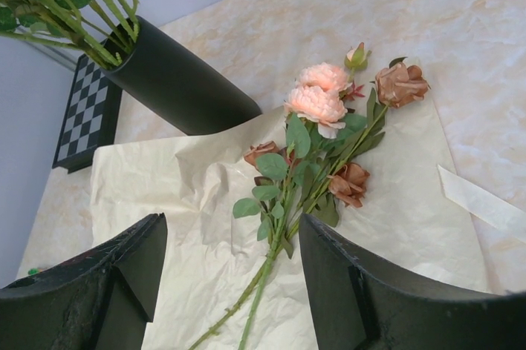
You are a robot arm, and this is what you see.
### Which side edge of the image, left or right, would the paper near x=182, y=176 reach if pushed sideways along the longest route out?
right

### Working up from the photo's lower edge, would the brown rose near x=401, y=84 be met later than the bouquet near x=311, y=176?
yes

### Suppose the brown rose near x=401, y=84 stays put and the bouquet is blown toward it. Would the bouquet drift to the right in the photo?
yes

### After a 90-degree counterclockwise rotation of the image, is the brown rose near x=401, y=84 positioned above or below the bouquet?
above

